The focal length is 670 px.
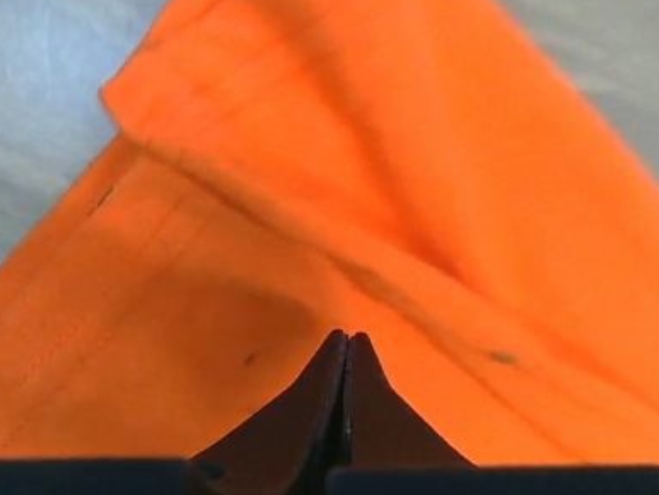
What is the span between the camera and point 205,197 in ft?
0.541

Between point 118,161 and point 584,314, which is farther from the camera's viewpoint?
point 584,314

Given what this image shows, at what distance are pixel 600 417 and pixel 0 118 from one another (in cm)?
17.9

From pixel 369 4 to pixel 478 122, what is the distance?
0.140 feet

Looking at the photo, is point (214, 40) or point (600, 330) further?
point (600, 330)

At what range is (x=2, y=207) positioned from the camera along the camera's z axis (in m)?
0.155

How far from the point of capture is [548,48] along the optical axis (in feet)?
0.603

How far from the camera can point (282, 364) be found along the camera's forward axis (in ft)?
0.573

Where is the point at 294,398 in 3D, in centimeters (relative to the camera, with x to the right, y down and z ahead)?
(-0.5, 2.4, 10.5)

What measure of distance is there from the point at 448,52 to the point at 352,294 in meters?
0.069

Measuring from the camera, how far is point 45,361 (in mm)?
159

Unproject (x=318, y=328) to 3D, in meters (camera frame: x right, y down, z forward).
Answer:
(-0.003, 0.021, 0.175)

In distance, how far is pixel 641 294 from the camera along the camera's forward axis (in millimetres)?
195

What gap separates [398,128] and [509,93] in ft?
0.118

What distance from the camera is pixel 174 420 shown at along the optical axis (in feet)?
0.553

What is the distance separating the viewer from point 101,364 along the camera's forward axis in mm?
162

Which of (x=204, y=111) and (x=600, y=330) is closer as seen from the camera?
(x=204, y=111)

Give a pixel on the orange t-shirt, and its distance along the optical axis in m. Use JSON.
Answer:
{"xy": [507, 241], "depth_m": 0.184}
